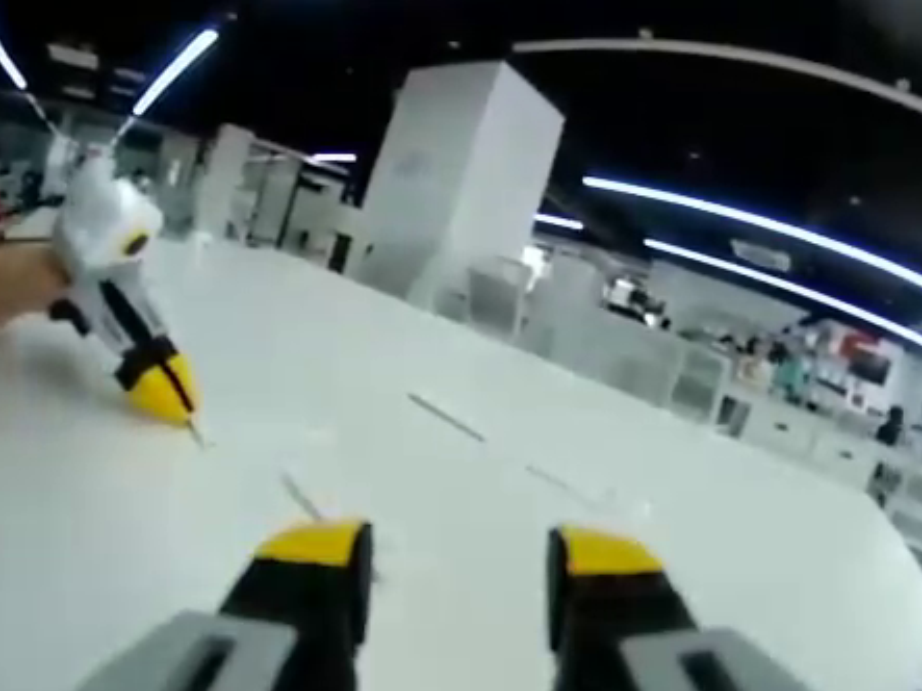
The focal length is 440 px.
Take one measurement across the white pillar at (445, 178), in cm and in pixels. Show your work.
Physical size ≈ 125.5 cm
Edge pixels: (379, 159), (538, 207)
Size in the image = √((538 - 379)² + (207 - 159)²) = 166 px
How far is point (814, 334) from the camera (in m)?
3.83
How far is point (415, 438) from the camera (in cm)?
38.7
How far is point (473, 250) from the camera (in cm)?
286.1
